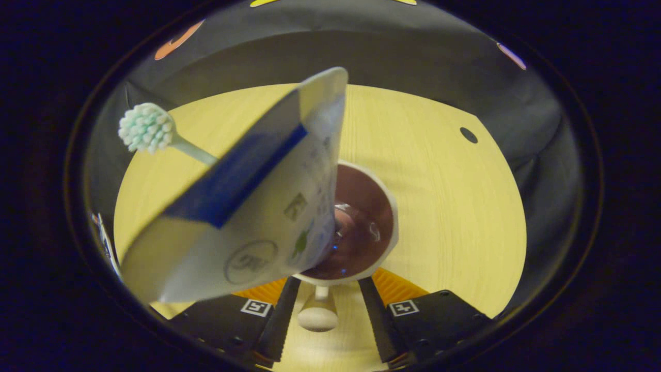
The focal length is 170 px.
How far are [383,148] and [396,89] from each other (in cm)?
24.6

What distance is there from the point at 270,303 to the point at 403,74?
473 millimetres

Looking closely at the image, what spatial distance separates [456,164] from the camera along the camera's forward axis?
0.751ft

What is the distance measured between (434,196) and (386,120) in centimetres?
17.2

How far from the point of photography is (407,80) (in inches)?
11.19

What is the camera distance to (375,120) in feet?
0.870

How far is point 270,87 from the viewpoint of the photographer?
12.58 inches

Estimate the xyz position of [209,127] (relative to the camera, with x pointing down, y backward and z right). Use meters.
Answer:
(-0.152, -0.255, -0.260)

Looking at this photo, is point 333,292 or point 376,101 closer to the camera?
point 333,292

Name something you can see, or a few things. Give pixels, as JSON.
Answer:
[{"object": "cup", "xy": [384, 206]}]

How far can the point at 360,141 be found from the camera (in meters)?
0.241

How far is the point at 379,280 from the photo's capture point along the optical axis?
0.101m

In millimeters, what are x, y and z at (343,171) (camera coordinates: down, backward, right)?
(-14, -106, 7)

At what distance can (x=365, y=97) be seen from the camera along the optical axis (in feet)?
0.989

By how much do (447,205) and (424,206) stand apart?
4.3 centimetres

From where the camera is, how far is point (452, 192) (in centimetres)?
20.5

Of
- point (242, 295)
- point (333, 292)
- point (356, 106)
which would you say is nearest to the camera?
point (242, 295)

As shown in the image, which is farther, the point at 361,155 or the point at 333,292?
the point at 361,155
